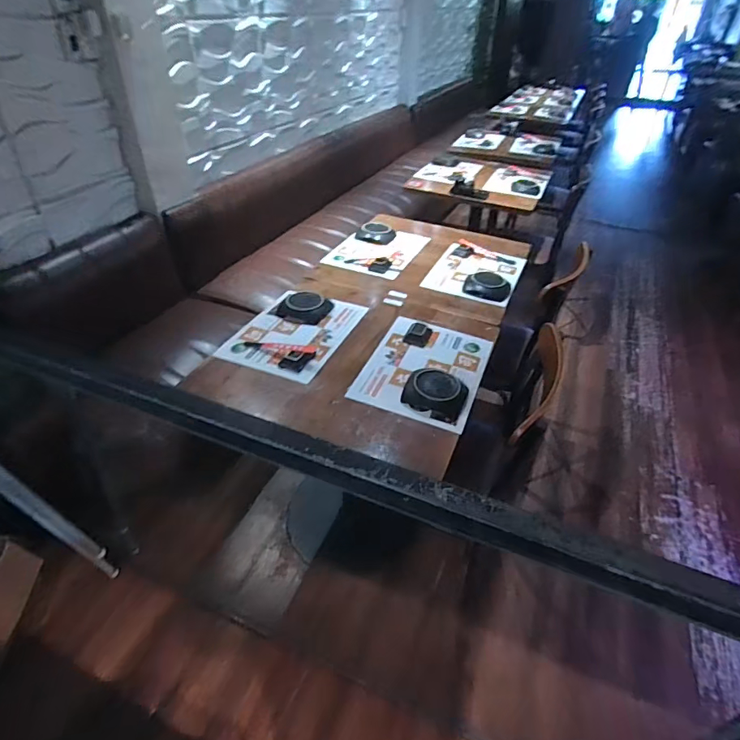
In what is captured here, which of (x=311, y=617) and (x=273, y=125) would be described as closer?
(x=311, y=617)

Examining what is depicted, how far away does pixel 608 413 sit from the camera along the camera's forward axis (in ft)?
7.083

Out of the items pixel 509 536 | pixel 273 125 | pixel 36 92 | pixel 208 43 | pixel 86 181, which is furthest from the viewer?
pixel 273 125

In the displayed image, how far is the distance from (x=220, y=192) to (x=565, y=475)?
2.001m

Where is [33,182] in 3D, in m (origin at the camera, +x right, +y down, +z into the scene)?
(-1.104, -0.617, 1.512)

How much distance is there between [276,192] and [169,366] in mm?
1331

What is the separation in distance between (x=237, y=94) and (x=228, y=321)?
3.875 ft

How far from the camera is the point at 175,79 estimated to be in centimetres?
180.3

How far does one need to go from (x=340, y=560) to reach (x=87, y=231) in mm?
1494

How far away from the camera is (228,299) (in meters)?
1.999

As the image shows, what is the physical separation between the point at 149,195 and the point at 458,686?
2.008 m

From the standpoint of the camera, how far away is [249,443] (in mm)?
824

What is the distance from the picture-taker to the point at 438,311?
1507 mm

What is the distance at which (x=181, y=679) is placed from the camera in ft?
4.229

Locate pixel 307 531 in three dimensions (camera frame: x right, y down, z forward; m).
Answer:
(-0.222, 0.571, 1.624)

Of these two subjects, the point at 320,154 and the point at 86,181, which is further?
the point at 320,154

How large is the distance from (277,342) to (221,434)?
485mm

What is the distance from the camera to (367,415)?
108.2 centimetres

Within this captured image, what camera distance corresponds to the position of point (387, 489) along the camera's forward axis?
752 millimetres

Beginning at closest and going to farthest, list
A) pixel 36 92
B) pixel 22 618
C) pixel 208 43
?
pixel 22 618, pixel 36 92, pixel 208 43

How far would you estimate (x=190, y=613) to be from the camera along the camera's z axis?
145.1 cm

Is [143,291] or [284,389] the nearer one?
[284,389]

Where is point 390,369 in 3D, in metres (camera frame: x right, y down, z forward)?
(0.055, -0.001, 1.217)
